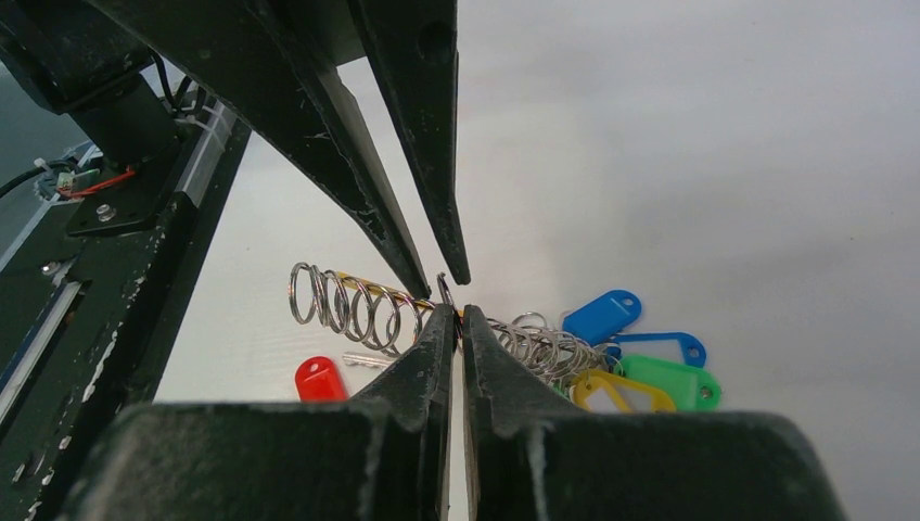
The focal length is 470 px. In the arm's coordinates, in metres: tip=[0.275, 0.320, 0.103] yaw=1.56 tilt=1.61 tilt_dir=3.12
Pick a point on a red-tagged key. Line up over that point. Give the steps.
Red-tagged key: pixel (317, 380)
Going straight down, the gripper lands at: (493, 433)
Offset right in the image ≈ -0.092 m
Offset up in the image ≈ 0.032 m
Image right, in the arm's axes = (cos(yaw), sin(yaw)) = (cos(1.56), sin(1.56)) = (0.011, 1.000)
Image up, in the arm's axes = (-sin(yaw), cos(yaw)) = (-1.000, 0.011)
Move = offset right × image right + offset up × image up = -0.092 × (0.011, 1.000) + 0.032 × (-1.000, 0.011) = (-0.033, -0.092) m
Target = tip + move = (0.275, 0.320) + (-0.033, -0.092) = (0.242, 0.228) m
Length of the move = √((-0.033)² + (-0.092)²) = 0.098 m
Already lined up (within 0.02 m)? 0.098 ≥ 0.02, so no
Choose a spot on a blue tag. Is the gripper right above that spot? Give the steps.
Blue tag: pixel (608, 314)
Going straight down, the gripper lands at: (493, 433)
Offset right in the image ≈ 0.066 m
Offset up in the image ≈ 0.060 m
Image right, in the arm's axes = (cos(yaw), sin(yaw)) = (cos(1.56), sin(1.56)) = (0.011, 1.000)
Image up, in the arm's axes = (-sin(yaw), cos(yaw)) = (-1.000, 0.011)
Move = offset right × image right + offset up × image up = 0.066 × (0.011, 1.000) + 0.060 × (-1.000, 0.011) = (-0.059, 0.067) m
Target = tip + move = (0.275, 0.320) + (-0.059, 0.067) = (0.216, 0.387) m
Length of the move = √((-0.059)² + 0.067²) = 0.089 m
Lined up (within 0.02 m)? 0.089 ≥ 0.02, so no
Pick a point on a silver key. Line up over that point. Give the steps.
Silver key: pixel (356, 358)
Going straight down, the gripper lands at: (493, 433)
Offset right in the image ≈ -0.073 m
Offset up in the image ≈ 0.045 m
Image right, in the arm's axes = (cos(yaw), sin(yaw)) = (cos(1.56), sin(1.56)) = (0.011, 1.000)
Image up, in the arm's axes = (-sin(yaw), cos(yaw)) = (-1.000, 0.011)
Move = offset right × image right + offset up × image up = -0.073 × (0.011, 1.000) + 0.045 × (-1.000, 0.011) = (-0.046, -0.073) m
Target = tip + move = (0.275, 0.320) + (-0.046, -0.073) = (0.229, 0.247) m
Length of the move = √((-0.046)² + (-0.073)²) = 0.086 m
Already lined up (within 0.02 m)? 0.086 ≥ 0.02, so no
